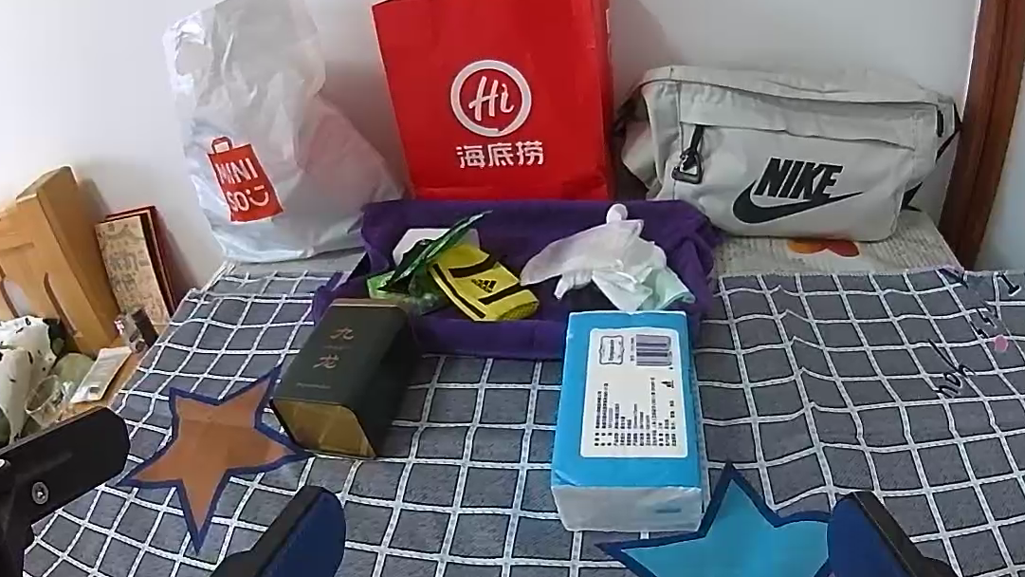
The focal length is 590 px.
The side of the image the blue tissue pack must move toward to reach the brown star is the left.
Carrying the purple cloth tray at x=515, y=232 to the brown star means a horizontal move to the left in the frame.
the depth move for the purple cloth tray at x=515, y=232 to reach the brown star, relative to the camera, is closer
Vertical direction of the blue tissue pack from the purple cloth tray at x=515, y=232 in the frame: down
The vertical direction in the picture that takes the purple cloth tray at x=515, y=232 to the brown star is down.
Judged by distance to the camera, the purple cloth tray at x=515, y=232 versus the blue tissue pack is farther.
